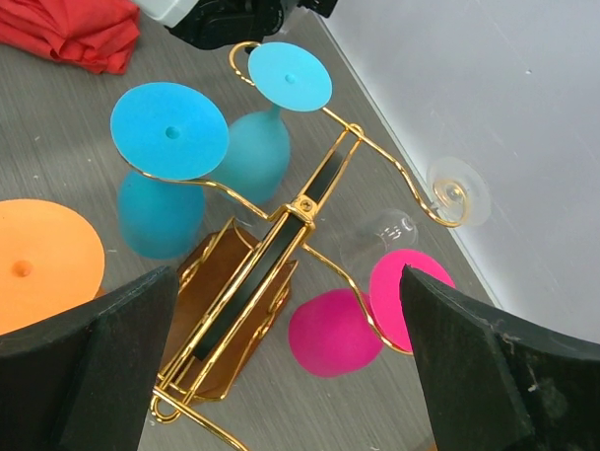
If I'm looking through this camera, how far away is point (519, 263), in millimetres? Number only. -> 610
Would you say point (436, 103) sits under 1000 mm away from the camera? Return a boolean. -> True
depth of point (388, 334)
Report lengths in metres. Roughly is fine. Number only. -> 0.25
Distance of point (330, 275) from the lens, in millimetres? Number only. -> 562
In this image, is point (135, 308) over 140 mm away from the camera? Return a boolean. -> False
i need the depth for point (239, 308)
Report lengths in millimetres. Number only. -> 227
